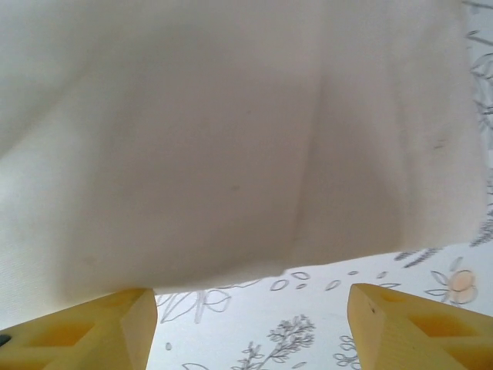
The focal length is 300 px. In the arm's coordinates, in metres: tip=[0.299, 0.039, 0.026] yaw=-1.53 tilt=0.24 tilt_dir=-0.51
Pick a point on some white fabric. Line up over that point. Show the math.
White fabric: pixel (192, 144)
Going straight down, the gripper lands at: (246, 273)
Offset right in the picture ~ -0.016 m
Offset up in the picture ~ 0.048 m
Picture right, in the arm's axes = (cos(yaw), sin(yaw)) = (cos(-1.53), sin(-1.53)) = (0.041, -0.999)
Picture up, in the arm's axes = (-sin(yaw), cos(yaw)) = (0.999, 0.041)
Move = offset right * picture right + offset up * picture up = -0.016 * (0.041, -0.999) + 0.048 * (0.999, 0.041) = (0.047, 0.018) m
Goal = tip + move = (0.299, 0.039) + (0.047, 0.018) = (0.346, 0.057) m
Length of the move = sqrt(0.047**2 + 0.018**2) = 0.050 m
Already lined up (within 0.02 m)? 0.050 >= 0.02, so no
